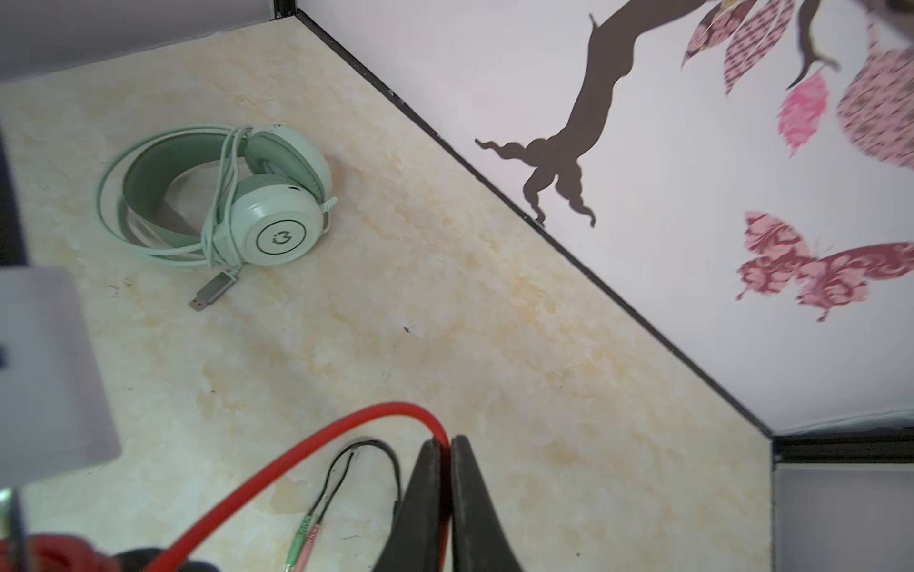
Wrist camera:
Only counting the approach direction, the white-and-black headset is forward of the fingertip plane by 9.7 inches.
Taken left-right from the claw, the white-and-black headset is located 6.7 inches left.
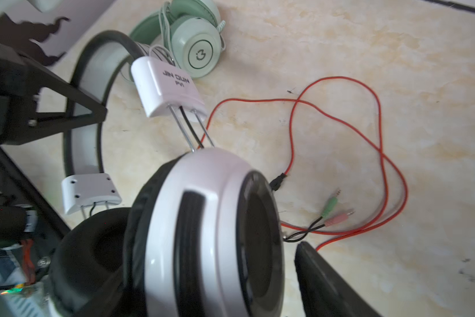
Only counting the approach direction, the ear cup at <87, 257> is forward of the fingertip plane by 0.9 inches.
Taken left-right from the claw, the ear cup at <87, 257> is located 3.5 inches left.
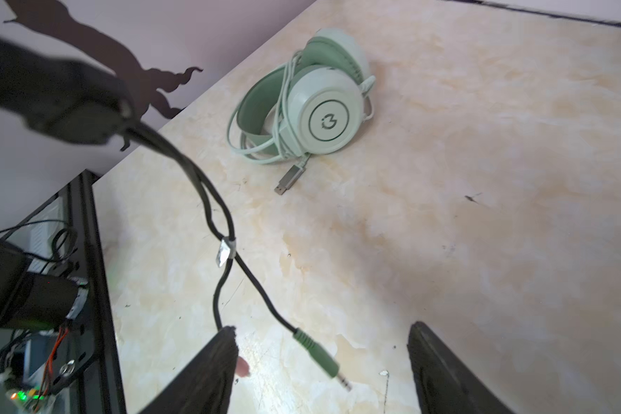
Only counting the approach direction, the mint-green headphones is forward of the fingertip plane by 8.6 inches.
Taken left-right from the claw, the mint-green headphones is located 0.1 inches left.
